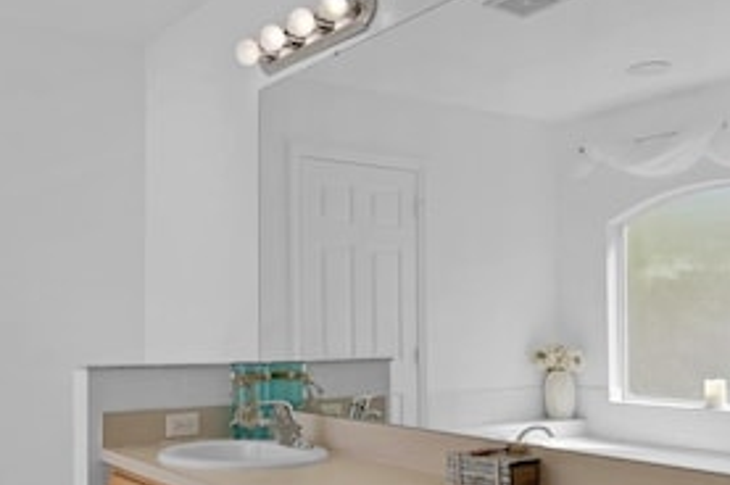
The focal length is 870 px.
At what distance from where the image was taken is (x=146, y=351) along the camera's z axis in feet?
12.1

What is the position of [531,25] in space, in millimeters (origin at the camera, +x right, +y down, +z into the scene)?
(378, -500, 2158)

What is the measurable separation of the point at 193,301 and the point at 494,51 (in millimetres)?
1691

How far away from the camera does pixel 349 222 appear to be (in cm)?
256

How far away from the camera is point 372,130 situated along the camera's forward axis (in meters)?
2.53

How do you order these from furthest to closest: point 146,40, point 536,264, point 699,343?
1. point 146,40
2. point 536,264
3. point 699,343

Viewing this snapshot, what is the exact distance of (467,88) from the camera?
7.46 ft

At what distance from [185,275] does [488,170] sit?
1.68 m

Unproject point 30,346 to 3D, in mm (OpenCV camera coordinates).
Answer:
(-1363, 422, 3378)

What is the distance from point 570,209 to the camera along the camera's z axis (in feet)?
6.32

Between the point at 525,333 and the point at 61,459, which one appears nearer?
the point at 525,333

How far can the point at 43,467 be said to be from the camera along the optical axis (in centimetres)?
335

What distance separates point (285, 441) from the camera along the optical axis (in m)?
2.56

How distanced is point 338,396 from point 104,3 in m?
1.87

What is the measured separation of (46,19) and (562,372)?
263cm

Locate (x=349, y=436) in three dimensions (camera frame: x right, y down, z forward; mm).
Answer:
(-49, 554, 2433)

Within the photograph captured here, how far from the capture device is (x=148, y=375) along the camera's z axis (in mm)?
2615

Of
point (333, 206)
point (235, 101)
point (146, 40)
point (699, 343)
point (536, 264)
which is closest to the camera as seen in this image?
point (699, 343)

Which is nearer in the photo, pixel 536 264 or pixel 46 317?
pixel 536 264

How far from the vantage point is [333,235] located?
2615mm

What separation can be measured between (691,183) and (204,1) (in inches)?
89.6

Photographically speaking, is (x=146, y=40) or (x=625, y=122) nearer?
(x=625, y=122)

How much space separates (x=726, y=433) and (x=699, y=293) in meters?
0.26
